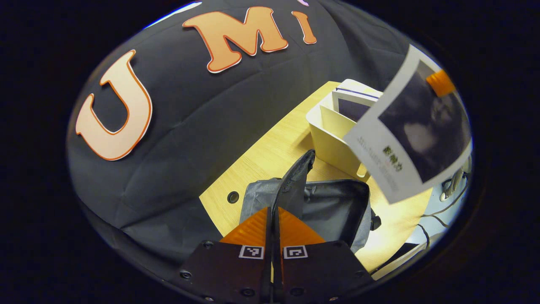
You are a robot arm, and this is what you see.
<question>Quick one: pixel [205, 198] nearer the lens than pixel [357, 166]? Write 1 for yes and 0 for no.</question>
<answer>0</answer>
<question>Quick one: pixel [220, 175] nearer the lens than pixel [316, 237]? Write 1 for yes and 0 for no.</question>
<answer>0</answer>
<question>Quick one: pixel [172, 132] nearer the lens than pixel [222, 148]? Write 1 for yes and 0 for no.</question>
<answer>1</answer>
